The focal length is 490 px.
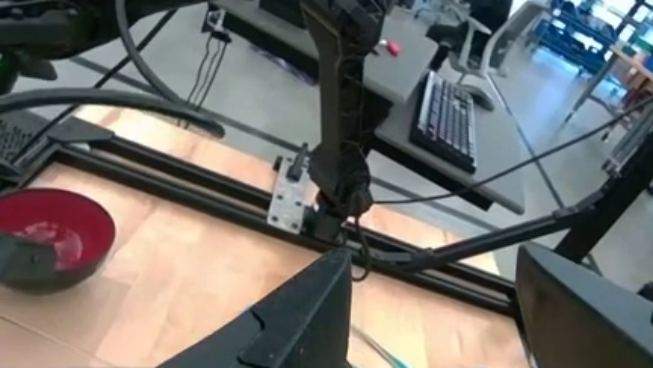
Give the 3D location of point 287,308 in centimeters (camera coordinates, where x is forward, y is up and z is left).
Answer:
(7.7, -1.9, 0.6)

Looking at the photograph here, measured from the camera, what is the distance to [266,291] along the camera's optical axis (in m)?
0.63

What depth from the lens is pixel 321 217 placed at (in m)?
0.72

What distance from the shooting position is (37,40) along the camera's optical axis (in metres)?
0.31

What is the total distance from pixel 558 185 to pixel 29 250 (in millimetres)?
3884

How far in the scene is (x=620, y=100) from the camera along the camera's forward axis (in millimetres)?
4690

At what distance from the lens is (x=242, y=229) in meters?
0.70

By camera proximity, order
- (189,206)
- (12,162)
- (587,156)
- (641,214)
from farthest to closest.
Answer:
1. (587,156)
2. (641,214)
3. (189,206)
4. (12,162)

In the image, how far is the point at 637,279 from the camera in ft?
9.96

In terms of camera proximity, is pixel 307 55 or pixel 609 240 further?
pixel 609 240

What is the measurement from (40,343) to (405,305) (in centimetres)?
44.2

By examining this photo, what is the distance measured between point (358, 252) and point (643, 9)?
5.10 metres

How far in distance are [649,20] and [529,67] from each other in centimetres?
120.4

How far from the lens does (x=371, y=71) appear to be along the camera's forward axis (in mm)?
993

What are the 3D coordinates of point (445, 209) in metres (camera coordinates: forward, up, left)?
(2.395, -0.128, -0.595)

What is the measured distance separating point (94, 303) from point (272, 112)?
7.594 ft

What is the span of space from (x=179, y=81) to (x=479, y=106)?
5.921 ft

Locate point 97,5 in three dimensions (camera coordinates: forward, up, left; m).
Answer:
(0.327, 0.113, 0.144)

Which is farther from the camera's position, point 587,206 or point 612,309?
point 587,206

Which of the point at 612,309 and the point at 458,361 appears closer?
the point at 612,309

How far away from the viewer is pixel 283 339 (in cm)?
6.7

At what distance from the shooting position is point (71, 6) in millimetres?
316

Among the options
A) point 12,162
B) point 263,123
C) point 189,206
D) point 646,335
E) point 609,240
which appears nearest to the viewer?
point 646,335
